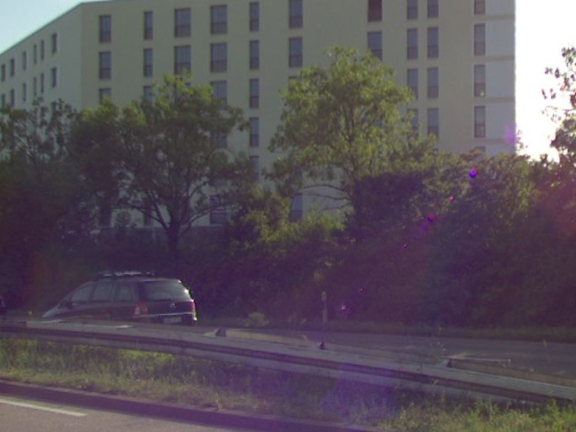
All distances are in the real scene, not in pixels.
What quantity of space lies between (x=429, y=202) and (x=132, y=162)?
14.4m

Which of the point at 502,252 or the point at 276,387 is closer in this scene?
the point at 276,387

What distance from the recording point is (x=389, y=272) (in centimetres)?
2673

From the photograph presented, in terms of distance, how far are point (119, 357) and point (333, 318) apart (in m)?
15.7

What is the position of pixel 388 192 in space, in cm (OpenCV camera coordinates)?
(341, -77, 2966)

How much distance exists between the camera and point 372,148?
29.9 m

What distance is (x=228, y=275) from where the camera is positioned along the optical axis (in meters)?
34.5

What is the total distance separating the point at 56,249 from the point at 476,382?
3901cm

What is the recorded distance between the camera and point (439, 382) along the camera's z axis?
9.10 meters

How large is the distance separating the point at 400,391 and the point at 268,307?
25760mm

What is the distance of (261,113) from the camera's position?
223 feet

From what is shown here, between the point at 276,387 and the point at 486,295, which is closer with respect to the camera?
the point at 276,387

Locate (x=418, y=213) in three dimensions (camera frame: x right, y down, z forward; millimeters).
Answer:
(4308, -80, 28671)

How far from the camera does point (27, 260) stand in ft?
153

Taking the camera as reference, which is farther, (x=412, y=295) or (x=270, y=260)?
(x=270, y=260)

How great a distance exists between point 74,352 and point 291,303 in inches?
726

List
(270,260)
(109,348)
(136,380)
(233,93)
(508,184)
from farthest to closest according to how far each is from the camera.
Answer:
(233,93)
(270,260)
(508,184)
(109,348)
(136,380)

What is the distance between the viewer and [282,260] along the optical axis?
33.9m

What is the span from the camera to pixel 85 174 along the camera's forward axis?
36.0m

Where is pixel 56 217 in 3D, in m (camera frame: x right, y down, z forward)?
(-11.21, 0.11, 44.84)

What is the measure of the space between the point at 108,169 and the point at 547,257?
19.9m

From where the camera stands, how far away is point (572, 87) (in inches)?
923

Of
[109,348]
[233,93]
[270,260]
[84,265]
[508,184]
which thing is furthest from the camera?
[233,93]
